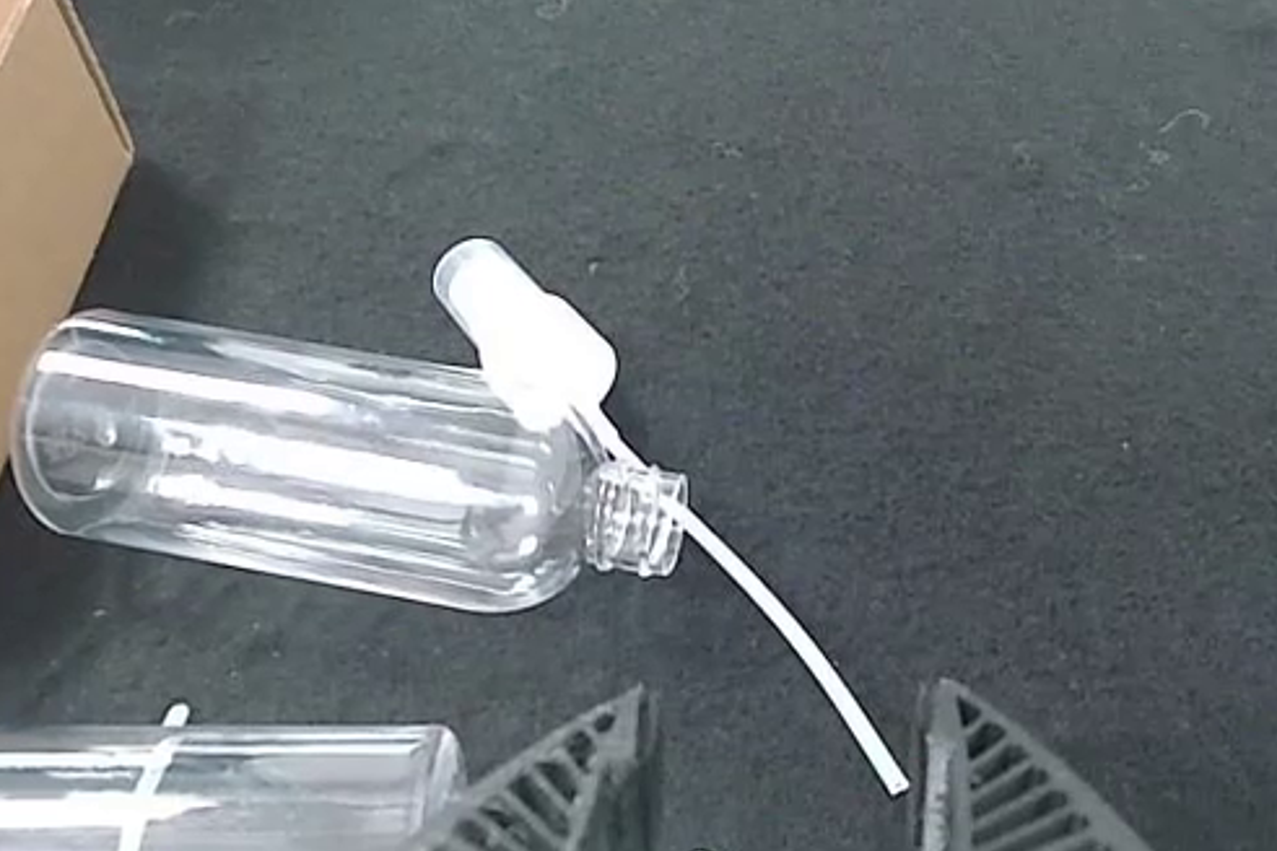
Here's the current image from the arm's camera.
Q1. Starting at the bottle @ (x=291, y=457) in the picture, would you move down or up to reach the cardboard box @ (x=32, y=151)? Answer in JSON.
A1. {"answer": "up"}

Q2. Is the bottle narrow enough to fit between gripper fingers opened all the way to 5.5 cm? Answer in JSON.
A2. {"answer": true}

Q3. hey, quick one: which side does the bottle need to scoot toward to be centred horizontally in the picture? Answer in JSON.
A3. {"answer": "right"}

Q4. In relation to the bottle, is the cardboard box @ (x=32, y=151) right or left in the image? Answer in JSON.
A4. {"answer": "left"}

